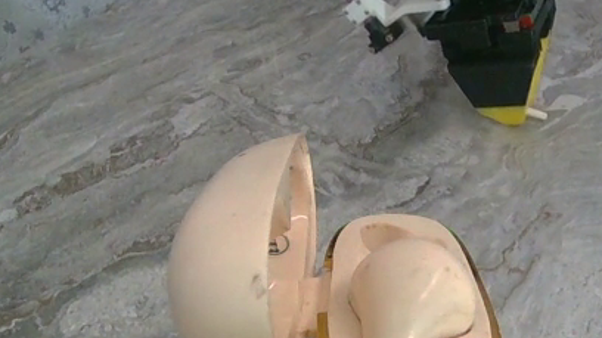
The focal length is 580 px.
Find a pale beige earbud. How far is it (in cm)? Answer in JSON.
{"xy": [413, 301], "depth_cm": 6.6}
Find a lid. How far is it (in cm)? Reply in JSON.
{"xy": [244, 312], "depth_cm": 6.2}
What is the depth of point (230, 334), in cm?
6.3
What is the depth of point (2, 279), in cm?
32.4
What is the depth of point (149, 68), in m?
0.515
